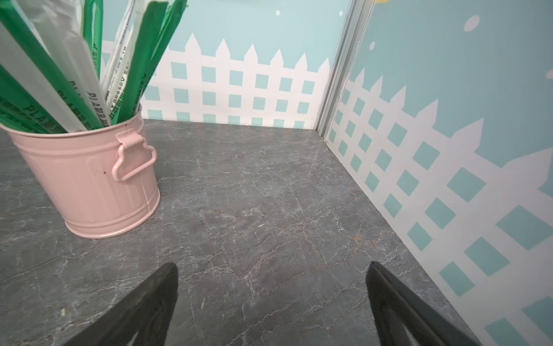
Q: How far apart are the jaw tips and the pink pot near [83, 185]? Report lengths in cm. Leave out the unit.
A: 18.1
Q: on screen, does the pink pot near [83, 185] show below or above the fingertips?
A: above
